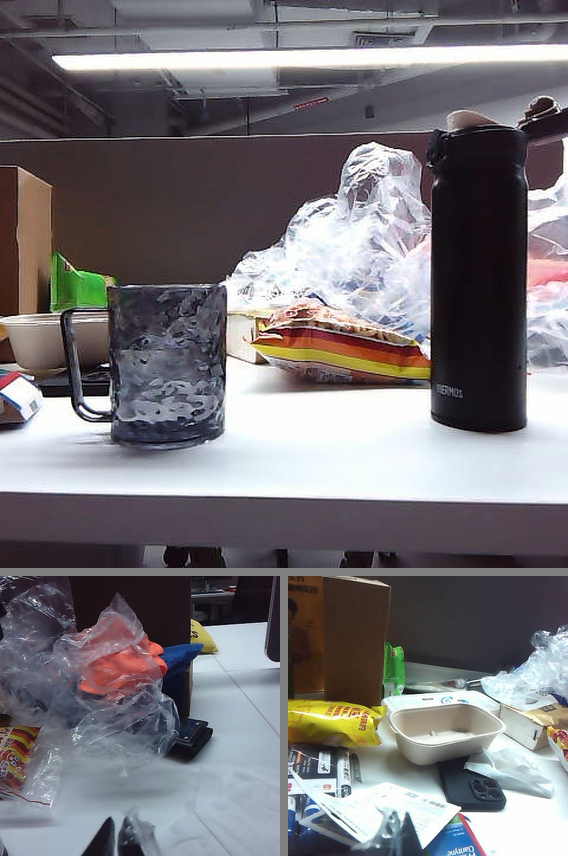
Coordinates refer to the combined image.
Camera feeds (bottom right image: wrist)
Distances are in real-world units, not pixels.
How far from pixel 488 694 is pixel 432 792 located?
27.0cm

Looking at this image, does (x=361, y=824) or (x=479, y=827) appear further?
(x=479, y=827)

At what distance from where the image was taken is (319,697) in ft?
1.81

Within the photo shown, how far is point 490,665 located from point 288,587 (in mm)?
508

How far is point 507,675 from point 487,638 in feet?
0.60

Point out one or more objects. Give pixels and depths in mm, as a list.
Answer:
- black phone (473, 787): 359 mm

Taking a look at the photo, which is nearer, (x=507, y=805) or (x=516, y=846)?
(x=516, y=846)

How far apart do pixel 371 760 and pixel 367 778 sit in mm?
40

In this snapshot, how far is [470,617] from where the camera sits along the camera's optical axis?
0.68 m

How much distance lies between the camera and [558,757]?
0.44 meters

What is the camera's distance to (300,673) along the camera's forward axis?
544 mm

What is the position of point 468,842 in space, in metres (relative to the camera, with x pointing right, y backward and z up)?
(0.039, -0.259, -0.123)

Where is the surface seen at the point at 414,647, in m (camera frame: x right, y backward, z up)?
(-0.036, -0.703, 0.184)

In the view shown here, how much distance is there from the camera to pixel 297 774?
29.7 centimetres

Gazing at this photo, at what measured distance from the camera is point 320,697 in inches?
21.90

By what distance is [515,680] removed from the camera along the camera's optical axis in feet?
1.78

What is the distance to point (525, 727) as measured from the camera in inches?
19.46

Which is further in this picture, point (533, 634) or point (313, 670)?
point (533, 634)
